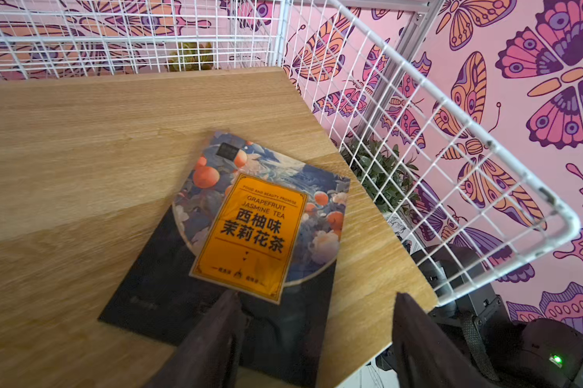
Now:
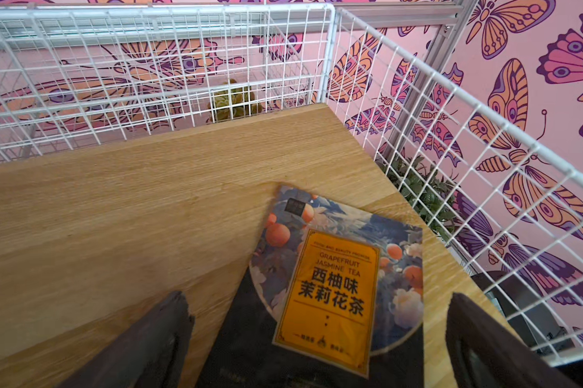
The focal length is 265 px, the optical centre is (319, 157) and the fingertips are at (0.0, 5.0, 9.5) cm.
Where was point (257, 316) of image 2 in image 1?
[176, 250]
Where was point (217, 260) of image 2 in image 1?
[143, 197]
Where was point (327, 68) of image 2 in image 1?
[286, 32]
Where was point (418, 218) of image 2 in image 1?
[357, 181]
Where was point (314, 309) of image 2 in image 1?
[234, 246]
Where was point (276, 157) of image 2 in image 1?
[221, 110]
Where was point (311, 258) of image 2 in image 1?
[238, 200]
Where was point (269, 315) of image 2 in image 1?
[188, 250]
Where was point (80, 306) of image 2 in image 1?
out of view
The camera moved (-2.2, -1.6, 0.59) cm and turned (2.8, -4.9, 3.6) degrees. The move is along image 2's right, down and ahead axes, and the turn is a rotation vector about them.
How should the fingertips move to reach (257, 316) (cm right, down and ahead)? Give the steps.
In image 1: (176, 250)
Lens distortion: small
With the camera's turn undone = (176, 250) rotated by (-2.8, 4.9, -3.6) degrees = (208, 269)
Parallax in x = 208 - 257 = -49 px
Pixels from centre = 208 - 319 = -111 px
Depth = (focal length · move right - pixels from centre · move ahead) / parallax = (265 · (-2.2) - (-111) · 0.59) / (-49) = (-583 - (-65.49)) / (-49) = -517.51 / (-49) = 10.6 cm
Right of the camera ≈ -2.5 cm
Down from the camera ≈ 6.0 cm
From the fingertips = (right, down, depth) - fingertips = (-2.5, 6.0, 10.6) - (0.0, 5.0, 9.5) = (-2.5, 1.0, 1.1) cm
Is that point where the fingertips would close? maybe
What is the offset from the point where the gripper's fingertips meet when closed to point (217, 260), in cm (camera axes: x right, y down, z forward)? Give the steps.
In image 1: (143, 197)
Lens distortion: small
With the camera's turn undone = (143, 197) rotated by (-2.8, 4.9, -3.6) degrees = (176, 218)
Parallax in y = 218 - 260 = -42 px
Pixels from centre = 218 - 157 = 61 px
Depth = (focal length · move down - pixels from centre · move ahead) / parallax = (265 · (-1.6) - 61 · 0.59) / (-42) = (-424 - 35.99) / (-42) = -459.99 / (-42) = 11.0 cm
Right of the camera ≈ -4.2 cm
Down from the camera ≈ 4.0 cm
From the fingertips = (right, down, depth) - fingertips = (-4.2, 4.0, 11.0) - (0.0, 5.0, 9.5) = (-4.2, -1.0, 1.5) cm
Is that point where the fingertips would close? no
